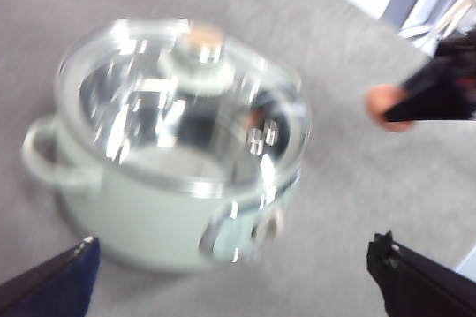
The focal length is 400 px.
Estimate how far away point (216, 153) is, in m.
0.482
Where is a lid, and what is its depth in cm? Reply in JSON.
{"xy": [187, 128], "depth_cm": 47.9}
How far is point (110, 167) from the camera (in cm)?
30.9
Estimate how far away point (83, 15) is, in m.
0.691
